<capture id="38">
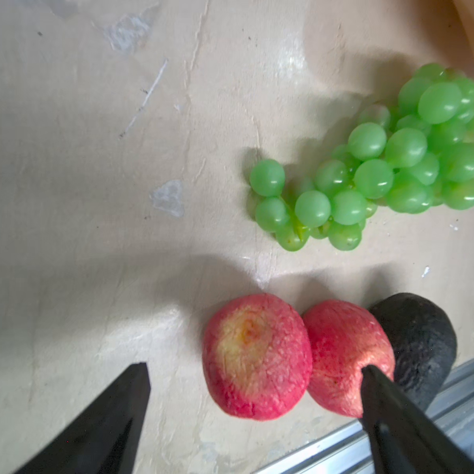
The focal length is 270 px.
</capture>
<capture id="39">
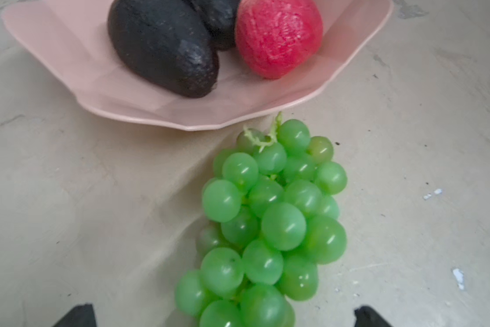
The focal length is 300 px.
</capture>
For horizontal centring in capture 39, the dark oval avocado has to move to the right.
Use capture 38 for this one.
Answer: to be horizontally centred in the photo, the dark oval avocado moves left.
